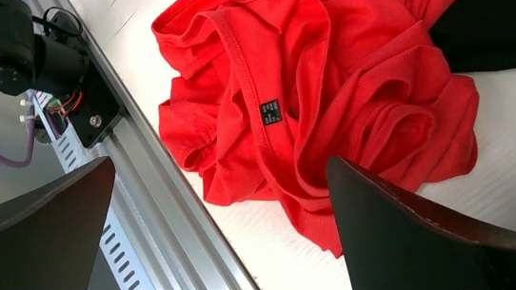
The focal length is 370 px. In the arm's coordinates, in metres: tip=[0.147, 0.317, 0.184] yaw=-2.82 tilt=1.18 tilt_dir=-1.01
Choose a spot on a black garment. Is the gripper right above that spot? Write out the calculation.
Black garment: at (480, 32)
Going straight down, the gripper lands at: (297, 183)
Offset right in the picture ≈ 0.113 m
Offset up in the picture ≈ 0.098 m
Picture right, in the arm's axes = (cos(yaw), sin(yaw)) = (cos(-2.82), sin(-2.82)) = (-0.949, -0.316)
Picture up, in the arm's axes = (-sin(yaw), cos(yaw)) = (0.316, -0.949)
Move = offset right · picture right + offset up · picture up = 0.113 · (-0.949, -0.316) + 0.098 · (0.316, -0.949) = (-0.076, -0.129) m
Target = tip + move = (0.147, 0.317) + (-0.076, -0.129) = (0.071, 0.188) m
Distance to move = √((-0.076)² + (-0.129)²) = 0.150 m
Lined up (within 0.02 m)? 0.150 ≥ 0.02, so no
